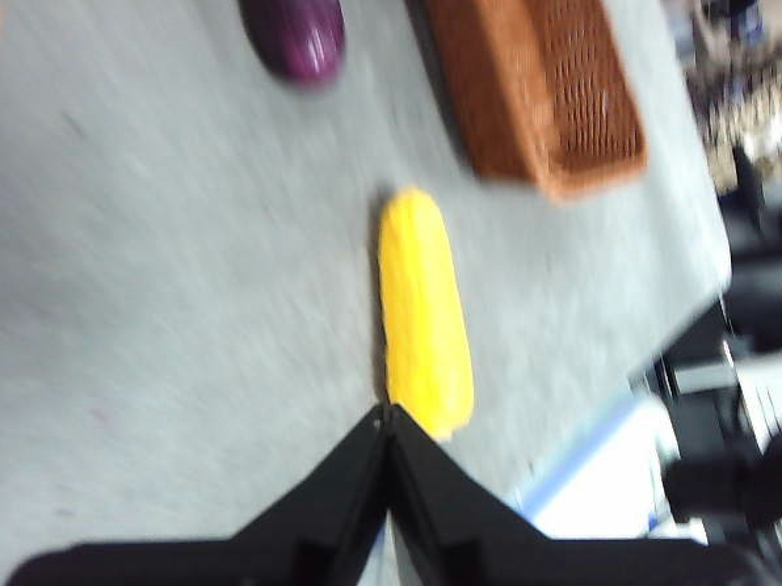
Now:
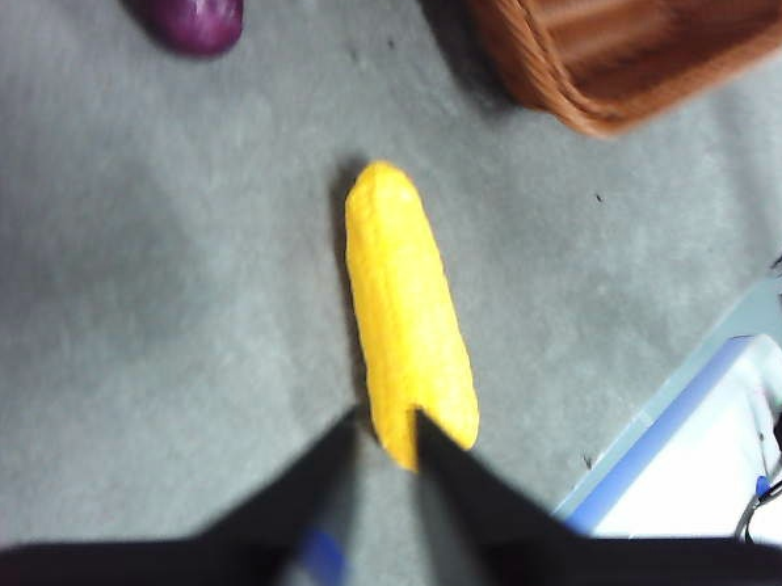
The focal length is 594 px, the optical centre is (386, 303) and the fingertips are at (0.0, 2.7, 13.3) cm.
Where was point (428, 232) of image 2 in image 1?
[448, 249]
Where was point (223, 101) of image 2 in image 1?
[308, 126]
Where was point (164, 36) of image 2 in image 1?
[280, 68]
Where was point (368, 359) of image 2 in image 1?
[390, 338]
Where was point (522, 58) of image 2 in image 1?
[513, 130]
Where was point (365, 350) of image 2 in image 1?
[389, 330]
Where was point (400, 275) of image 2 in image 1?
[427, 275]
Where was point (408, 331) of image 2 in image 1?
[430, 318]
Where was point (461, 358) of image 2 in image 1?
[463, 349]
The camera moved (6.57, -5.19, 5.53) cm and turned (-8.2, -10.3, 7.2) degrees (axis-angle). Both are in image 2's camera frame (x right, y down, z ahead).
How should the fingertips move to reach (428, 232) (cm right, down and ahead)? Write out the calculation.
In image 1: (448, 249)
Lens distortion: small
Corrected for the turn = (448, 249) rotated by (8.2, 10.3, -7.2) degrees = (549, 143)
Disparity in x = 549 - 428 = 121 px
Pixels from centre = 549 - 386 = 163 px
Depth = (focal length * move right - pixels from centre * move ahead) / disparity = (594 * 6.57 - 163 * 5.53) / 121 = (3902.58 - 901.39) / 121 = 3001.19 / 121 = 24.8 cm
Right of the camera = (x - centre x) * depth / focal length = (428 - 386) * 24.8 / 594 = 1.8 cm
Down from the camera = (y - centre y) * depth / focal length = (232 - 303) * 24.8 / 594 = -3.0 cm
From the fingertips = (right, down, depth) - fingertips = (1.8, -3.0, 24.8) - (0.0, 2.7, 13.3) = (1.8, -5.7, 11.5) cm
Between the fingers? no
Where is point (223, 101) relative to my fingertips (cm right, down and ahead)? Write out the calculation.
In image 1: (308, 126)
Lens distortion: small
Corrected for the turn = (308, 126) rotated by (8.2, 10.3, -7.2) degrees = (386, 36)
Disparity in x = 386 - 223 = 163 px
Pixels from centre = 386 - 386 = 0 px
Depth = (focal length * move right - pixels from centre * move ahead) / disparity = (594 * 6.57 - 0 * 5.53) / 163 = (3902.58 - 0) / 163 = 3902.58 / 163 = 23.9 cm
Right of the camera = (x - centre x) * depth / focal length = (223 - 386) * 23.9 / 594 = -6.6 cm
Down from the camera = (y - centre y) * depth / focal length = (101 - 303) * 23.9 / 594 = -8.1 cm
From the fingertips = (right, down, depth) - fingertips = (-6.6, -8.1, 23.9) - (0.0, 2.7, 13.3) = (-6.6, -10.8, 10.6) cm
Between the fingers? no
